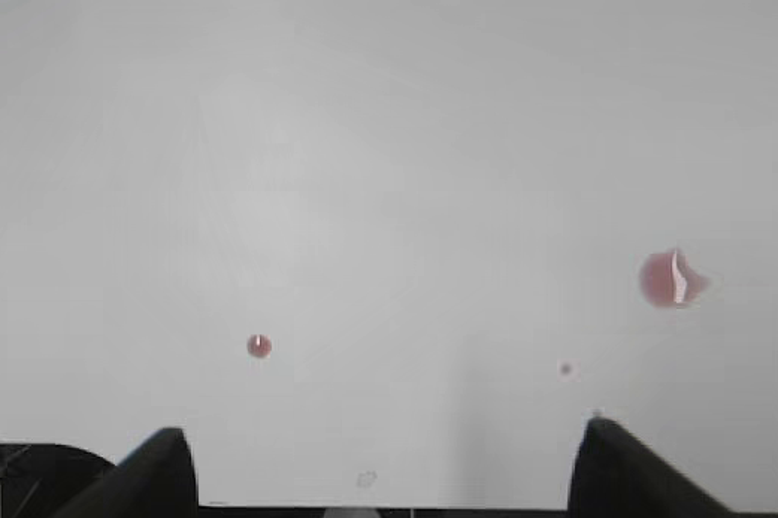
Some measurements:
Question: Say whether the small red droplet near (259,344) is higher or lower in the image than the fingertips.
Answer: Higher.

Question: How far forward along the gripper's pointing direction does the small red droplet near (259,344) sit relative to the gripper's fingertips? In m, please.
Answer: 0.145

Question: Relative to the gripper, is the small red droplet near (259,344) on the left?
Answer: Yes.

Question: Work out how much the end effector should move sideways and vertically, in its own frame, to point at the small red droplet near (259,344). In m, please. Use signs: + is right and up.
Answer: -0.044, -0.043

